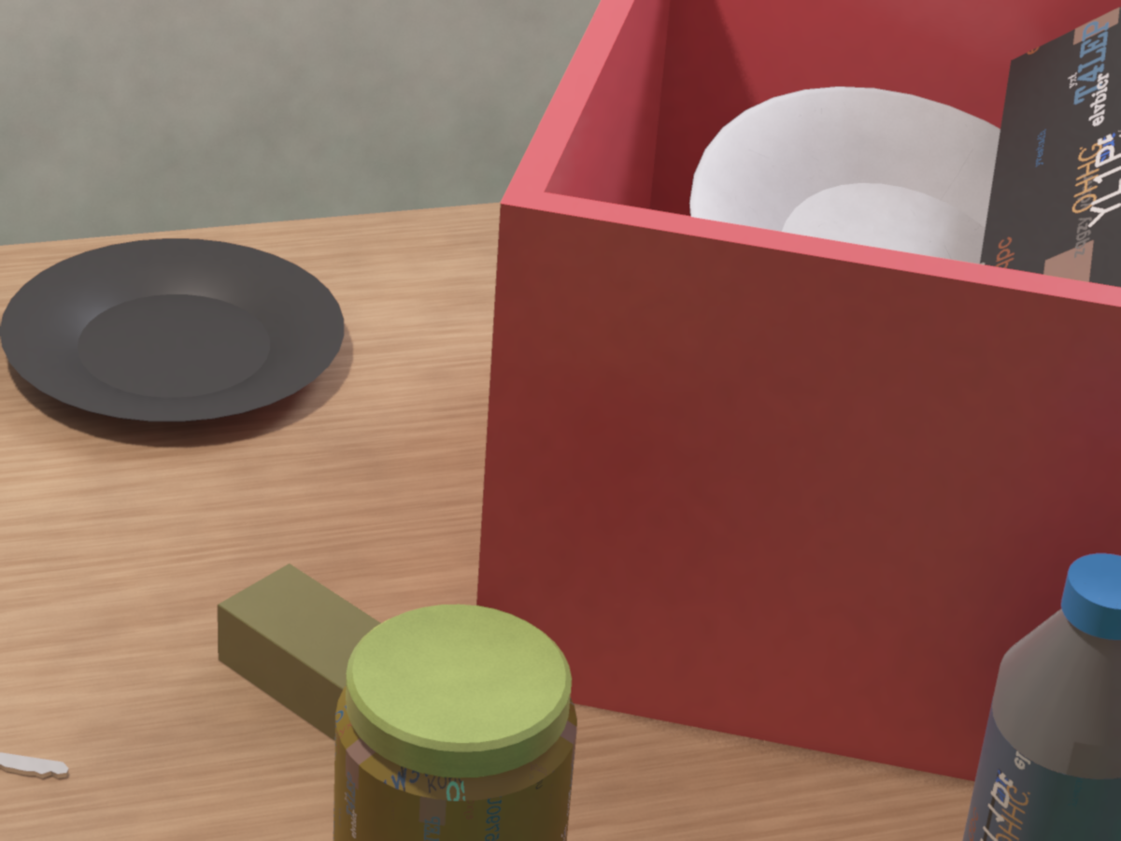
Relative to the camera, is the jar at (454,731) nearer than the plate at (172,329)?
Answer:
Yes.
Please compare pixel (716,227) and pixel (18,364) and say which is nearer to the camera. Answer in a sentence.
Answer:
Measured from the camera, the closer of pixel (716,227) and pixel (18,364) is pixel (716,227).
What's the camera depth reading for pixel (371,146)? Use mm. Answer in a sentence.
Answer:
The z-distance from the camera to pixel (371,146) is 1521mm.
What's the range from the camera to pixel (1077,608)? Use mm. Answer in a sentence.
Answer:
The depth of pixel (1077,608) is 829mm.
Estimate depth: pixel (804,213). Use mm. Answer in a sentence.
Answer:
The z-distance from the camera to pixel (804,213) is 1048mm.
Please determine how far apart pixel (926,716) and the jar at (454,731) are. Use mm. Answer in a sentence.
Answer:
The actual distance between pixel (926,716) and the jar at (454,731) is close to 238mm.
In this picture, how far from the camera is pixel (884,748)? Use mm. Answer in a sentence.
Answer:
The image puts pixel (884,748) at a depth of 972mm.
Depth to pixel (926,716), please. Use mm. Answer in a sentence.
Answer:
In this image, the depth of pixel (926,716) is roughly 959mm.
